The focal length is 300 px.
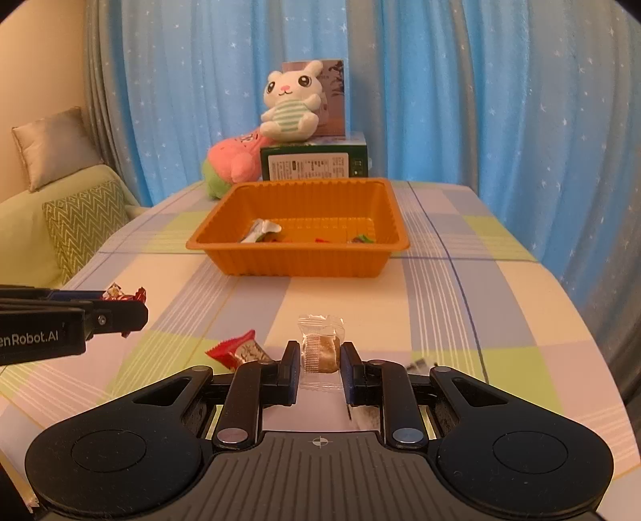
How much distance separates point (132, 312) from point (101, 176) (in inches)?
56.38

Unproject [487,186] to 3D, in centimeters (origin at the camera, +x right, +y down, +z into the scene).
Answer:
(47.5, -25.7, 73.2)

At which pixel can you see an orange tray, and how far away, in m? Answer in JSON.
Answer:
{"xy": [297, 265], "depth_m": 0.367}

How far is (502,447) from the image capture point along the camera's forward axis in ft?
0.155

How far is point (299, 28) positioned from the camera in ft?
2.140

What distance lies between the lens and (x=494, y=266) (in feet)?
1.260

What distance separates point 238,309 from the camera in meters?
0.339

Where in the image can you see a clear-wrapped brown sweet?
[321,351]

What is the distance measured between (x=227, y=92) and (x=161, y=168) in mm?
584

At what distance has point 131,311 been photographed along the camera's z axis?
132 mm

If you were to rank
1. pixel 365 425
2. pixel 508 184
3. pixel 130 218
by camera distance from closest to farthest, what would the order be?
1. pixel 365 425
2. pixel 508 184
3. pixel 130 218

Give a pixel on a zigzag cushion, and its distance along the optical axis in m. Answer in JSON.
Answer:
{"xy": [82, 227], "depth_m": 0.935}

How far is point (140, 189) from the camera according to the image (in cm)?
129.6

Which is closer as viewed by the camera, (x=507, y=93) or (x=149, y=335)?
(x=149, y=335)

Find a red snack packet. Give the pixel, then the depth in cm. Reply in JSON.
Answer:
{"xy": [238, 353], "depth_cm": 23.7}

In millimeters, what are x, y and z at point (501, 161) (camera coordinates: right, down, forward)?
(505, -324, 682)

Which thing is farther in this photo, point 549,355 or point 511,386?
point 549,355

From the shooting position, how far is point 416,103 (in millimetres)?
717

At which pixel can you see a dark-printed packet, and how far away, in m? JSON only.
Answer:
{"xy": [417, 366], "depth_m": 0.233}

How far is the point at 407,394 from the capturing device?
75mm

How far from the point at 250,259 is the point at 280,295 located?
0.194 feet

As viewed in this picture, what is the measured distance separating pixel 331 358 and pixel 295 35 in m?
0.926
